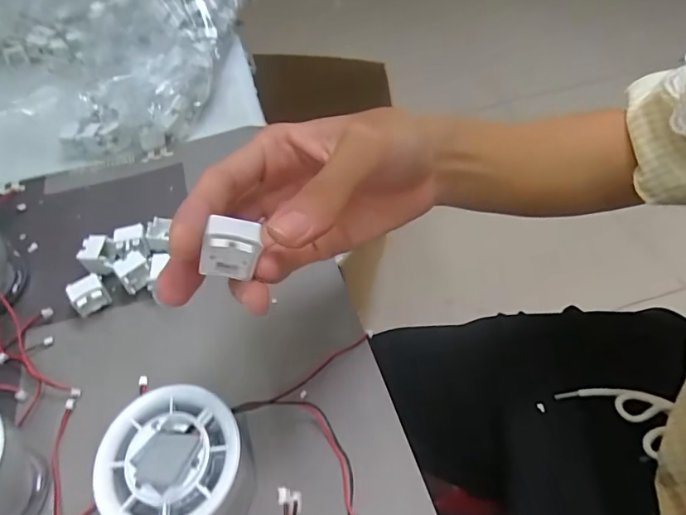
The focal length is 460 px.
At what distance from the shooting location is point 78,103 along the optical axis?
397 mm

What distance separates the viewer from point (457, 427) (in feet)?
1.48

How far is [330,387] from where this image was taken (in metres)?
0.26

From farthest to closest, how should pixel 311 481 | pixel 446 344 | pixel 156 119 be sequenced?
pixel 446 344 > pixel 156 119 > pixel 311 481

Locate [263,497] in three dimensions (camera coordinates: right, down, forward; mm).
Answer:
(-39, 115, 232)

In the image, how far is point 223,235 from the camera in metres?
0.16

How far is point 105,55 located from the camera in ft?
1.39

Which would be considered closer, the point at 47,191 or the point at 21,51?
the point at 47,191

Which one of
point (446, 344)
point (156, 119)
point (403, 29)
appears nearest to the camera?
point (156, 119)

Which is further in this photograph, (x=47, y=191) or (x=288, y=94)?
(x=288, y=94)

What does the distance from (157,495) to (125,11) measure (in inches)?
17.75

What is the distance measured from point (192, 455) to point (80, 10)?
1.633 ft

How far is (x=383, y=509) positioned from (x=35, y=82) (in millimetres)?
490

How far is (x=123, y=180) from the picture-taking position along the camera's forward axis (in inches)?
13.95

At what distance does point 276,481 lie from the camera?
0.24 m

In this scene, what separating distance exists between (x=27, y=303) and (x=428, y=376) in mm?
376

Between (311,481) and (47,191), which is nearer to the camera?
(311,481)

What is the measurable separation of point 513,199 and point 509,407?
0.23 metres

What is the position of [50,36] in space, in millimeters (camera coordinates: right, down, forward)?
(-320, -242, 468)

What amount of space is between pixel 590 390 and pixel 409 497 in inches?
10.11

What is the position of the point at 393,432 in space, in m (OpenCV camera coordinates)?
(0.025, 0.090, 0.251)

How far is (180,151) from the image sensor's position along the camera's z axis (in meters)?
0.37

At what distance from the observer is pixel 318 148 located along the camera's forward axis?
212 millimetres
